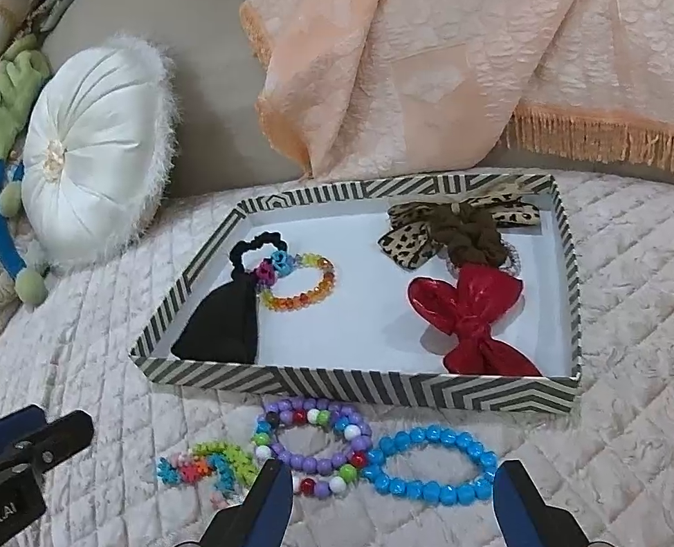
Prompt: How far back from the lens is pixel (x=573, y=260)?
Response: 263 mm

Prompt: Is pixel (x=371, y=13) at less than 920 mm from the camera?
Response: yes

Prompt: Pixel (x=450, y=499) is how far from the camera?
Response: 192 mm

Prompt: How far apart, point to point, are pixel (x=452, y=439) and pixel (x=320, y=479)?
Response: 82 mm

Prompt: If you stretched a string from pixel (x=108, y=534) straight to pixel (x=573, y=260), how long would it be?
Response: 385 mm

